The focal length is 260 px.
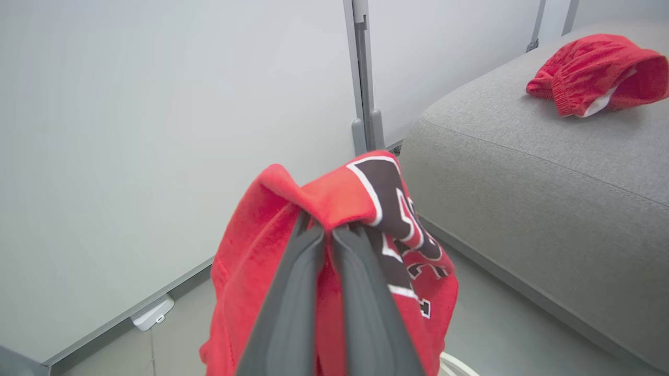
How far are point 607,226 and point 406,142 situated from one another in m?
0.346

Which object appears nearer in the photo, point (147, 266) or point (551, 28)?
point (147, 266)

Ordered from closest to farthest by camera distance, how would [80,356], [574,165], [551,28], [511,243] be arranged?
[574,165] < [511,243] < [80,356] < [551,28]

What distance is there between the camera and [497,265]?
472 millimetres

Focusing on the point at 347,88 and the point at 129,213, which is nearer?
the point at 129,213

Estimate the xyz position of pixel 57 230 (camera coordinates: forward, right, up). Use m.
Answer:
(0.438, -0.505, -0.094)

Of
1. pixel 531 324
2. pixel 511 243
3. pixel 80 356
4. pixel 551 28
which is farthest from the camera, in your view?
pixel 551 28

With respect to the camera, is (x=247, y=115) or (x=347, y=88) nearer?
(x=247, y=115)

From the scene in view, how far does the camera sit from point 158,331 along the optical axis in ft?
1.937

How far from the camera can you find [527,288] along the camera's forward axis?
434 millimetres

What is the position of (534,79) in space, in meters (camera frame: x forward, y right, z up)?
(0.413, 0.332, 0.166)

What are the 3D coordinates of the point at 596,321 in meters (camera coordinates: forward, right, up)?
(0.344, 0.376, -0.206)

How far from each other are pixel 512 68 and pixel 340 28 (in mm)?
412

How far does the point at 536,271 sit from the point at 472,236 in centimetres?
11.1

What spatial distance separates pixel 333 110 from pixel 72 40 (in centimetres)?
52.5

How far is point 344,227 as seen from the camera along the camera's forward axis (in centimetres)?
8.2

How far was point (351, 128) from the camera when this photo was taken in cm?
77.6

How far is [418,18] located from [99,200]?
2.972 ft

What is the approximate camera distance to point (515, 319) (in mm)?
494

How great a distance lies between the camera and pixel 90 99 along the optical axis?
1.306ft

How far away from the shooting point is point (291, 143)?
0.668 metres

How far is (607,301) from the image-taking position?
31.9 centimetres

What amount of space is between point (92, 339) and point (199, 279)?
0.918 feet
